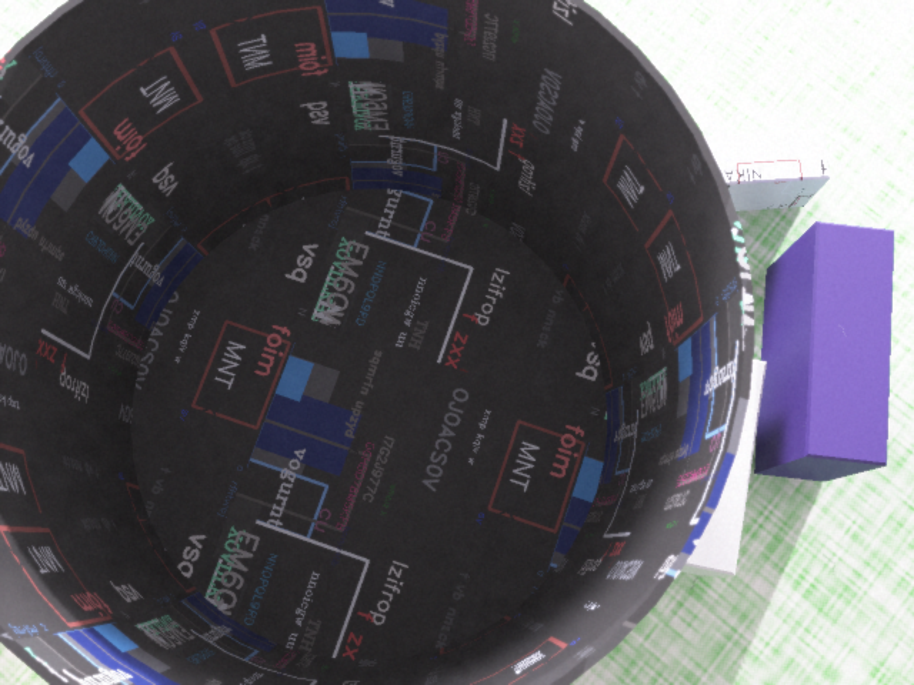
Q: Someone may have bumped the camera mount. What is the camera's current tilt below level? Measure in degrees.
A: 78°
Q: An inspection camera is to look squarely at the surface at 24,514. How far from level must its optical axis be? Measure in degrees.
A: 1°
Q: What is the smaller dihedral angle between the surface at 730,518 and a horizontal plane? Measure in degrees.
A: 0°
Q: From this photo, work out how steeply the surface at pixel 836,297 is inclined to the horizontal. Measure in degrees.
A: 0°
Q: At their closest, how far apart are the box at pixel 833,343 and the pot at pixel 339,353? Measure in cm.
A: 4.4 centimetres
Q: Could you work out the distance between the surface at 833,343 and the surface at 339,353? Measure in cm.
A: 15.5 centimetres
